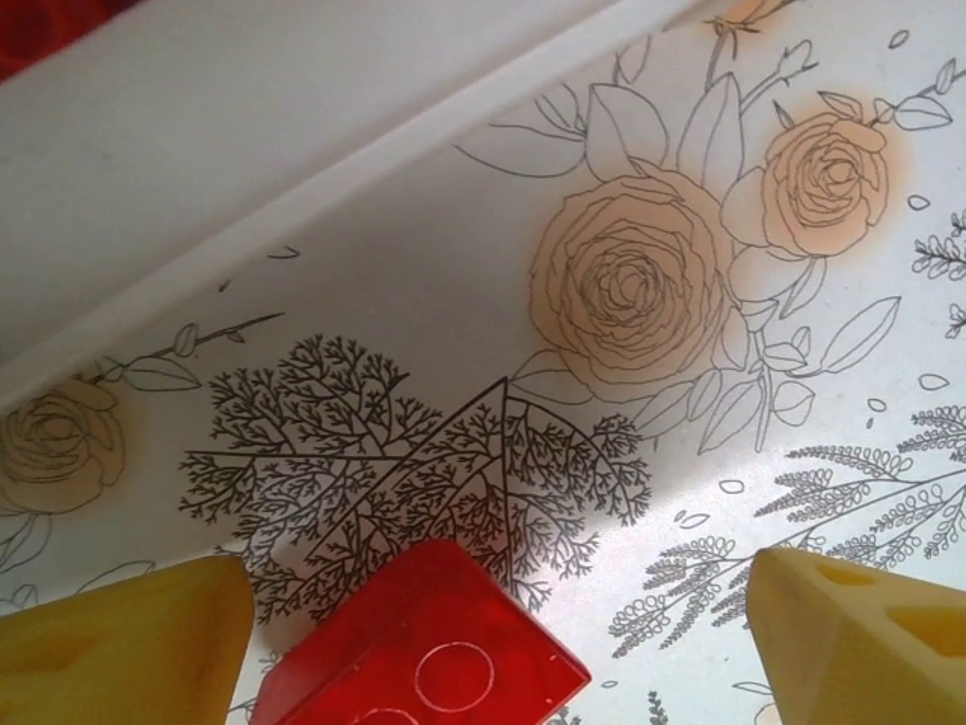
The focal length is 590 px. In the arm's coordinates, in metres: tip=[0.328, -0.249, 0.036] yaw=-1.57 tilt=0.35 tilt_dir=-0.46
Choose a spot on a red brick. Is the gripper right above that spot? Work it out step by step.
Red brick: at (424, 651)
Going straight down, the gripper lands at: (499, 578)
Error right in the picture ~ -0.012 m
Error up in the picture ~ -0.008 m
Picture right, in the arm's axes = (cos(yaw), sin(yaw)) = (cos(-1.57), sin(-1.57)) = (0.001, -1.000)
Picture up, in the arm's axes = (-sin(yaw), cos(yaw)) = (1.000, 0.001)
Move = error right * picture right + error up * picture up = -0.012 * (0.001, -1.000) + (-0.008) * (1.000, 0.001) = (-0.008, 0.012) m
Target = tip + move = (0.328, -0.249) + (-0.008, 0.012) = (0.320, -0.237) m
Length of the move = sqrt((-0.008)**2 + 0.012**2) = 0.014 m
Lined up (within 0.02 m)? 0.014 < 0.02, so yes
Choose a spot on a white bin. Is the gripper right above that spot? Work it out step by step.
White bin: at (198, 136)
Going straight down, the gripper lands at: (499, 578)
Error right in the picture ~ -0.033 m
Error up in the picture ~ 0.061 m
Picture right, in the arm's axes = (cos(yaw), sin(yaw)) = (cos(-1.57), sin(-1.57)) = (0.001, -1.000)
Picture up, in the arm's axes = (-sin(yaw), cos(yaw)) = (1.000, 0.001)
Move = error right * picture right + error up * picture up = -0.033 * (0.001, -1.000) + 0.061 * (1.000, 0.001) = (0.061, 0.033) m
Target = tip + move = (0.328, -0.249) + (0.061, 0.033) = (0.389, -0.216) m
Length of the move = sqrt(0.061**2 + 0.033**2) = 0.069 m
Lined up (within 0.02 m)? 0.069 >= 0.02, so no
